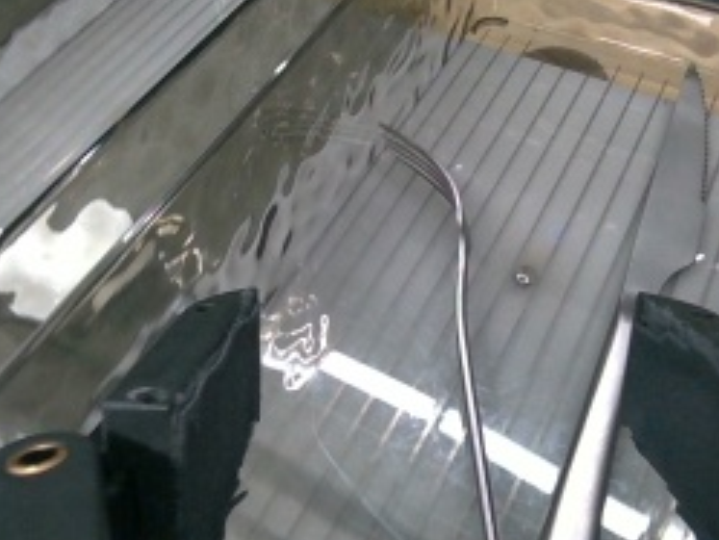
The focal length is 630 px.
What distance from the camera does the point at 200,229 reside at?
17.1 cm

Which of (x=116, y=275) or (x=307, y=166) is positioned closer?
(x=116, y=275)

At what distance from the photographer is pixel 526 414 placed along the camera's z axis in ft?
0.63

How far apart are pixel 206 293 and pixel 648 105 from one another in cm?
19.3

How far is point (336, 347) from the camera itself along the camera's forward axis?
211mm

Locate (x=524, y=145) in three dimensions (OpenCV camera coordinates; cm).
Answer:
(6.6, -5.0, 25.1)

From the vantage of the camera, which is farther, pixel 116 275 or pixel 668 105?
pixel 668 105

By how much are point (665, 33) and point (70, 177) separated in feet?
0.76

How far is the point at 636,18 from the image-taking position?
25.7 cm

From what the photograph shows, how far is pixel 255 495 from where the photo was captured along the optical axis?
0.19 m

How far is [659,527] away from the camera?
0.17m

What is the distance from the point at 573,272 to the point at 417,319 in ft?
0.19

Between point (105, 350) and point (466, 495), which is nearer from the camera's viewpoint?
point (105, 350)

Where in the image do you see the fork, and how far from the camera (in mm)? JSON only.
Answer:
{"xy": [460, 272], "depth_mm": 220}

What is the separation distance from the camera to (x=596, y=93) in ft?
0.86

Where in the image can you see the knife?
[651,287]

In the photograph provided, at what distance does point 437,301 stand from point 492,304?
1.9cm

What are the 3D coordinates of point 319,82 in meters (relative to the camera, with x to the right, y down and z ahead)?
(-0.012, -0.058, 0.196)

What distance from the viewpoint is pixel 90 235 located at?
0.17 meters
